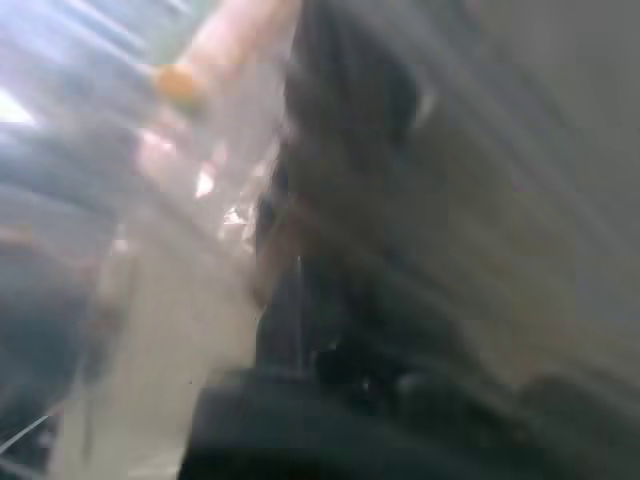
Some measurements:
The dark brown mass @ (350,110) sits 9.9 cm from the camera.
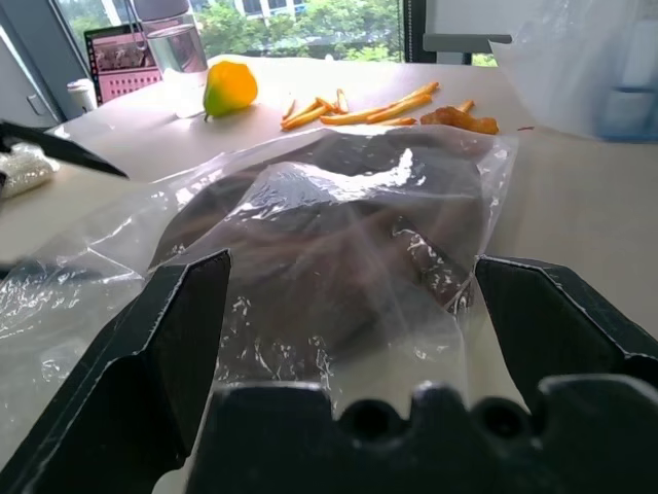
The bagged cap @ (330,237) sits 19.4 cm from the camera.
